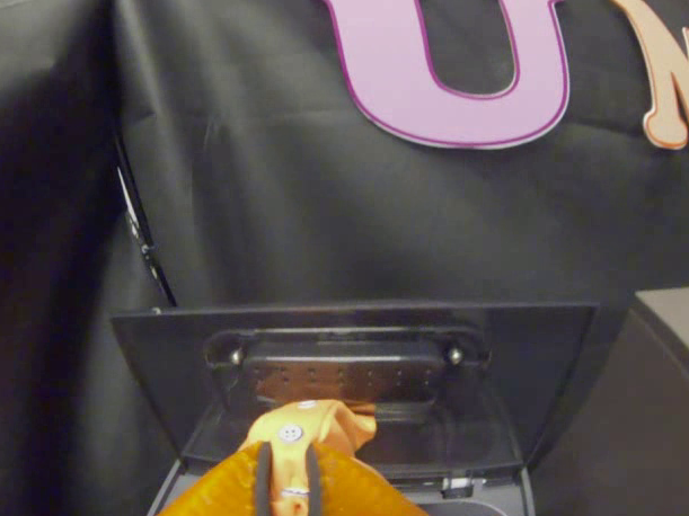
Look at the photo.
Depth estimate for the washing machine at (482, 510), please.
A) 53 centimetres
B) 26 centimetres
B
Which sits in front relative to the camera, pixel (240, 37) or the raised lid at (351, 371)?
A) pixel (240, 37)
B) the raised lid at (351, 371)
B
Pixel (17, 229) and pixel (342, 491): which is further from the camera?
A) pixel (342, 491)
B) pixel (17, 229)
B
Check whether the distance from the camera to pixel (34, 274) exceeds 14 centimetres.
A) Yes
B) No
A
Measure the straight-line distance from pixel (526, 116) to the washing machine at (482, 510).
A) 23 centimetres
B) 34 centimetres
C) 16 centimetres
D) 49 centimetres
D
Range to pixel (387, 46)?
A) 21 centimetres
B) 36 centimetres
B
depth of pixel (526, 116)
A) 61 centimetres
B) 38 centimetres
B
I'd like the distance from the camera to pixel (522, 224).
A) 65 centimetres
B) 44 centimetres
B
